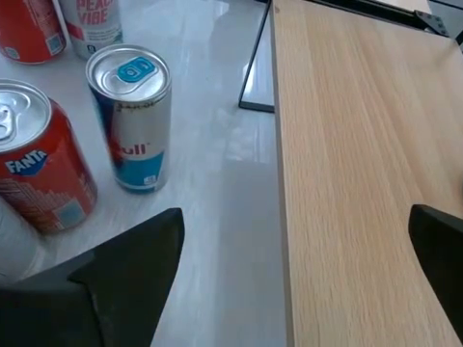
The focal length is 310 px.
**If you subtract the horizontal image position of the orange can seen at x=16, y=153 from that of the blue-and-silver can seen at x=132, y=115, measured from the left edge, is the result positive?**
yes

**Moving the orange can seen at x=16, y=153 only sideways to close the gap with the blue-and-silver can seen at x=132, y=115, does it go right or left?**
right

